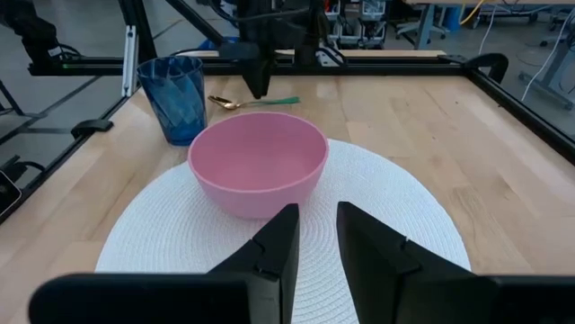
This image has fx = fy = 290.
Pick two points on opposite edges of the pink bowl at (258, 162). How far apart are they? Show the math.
Physical size ≈ 14.4 cm
Edges: (203, 189), (321, 133)
Size in pixels = √((321 − 203)² + (189 − 133)²) = 131 px
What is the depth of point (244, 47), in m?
0.445
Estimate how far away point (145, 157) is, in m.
0.424
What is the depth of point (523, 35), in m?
3.717
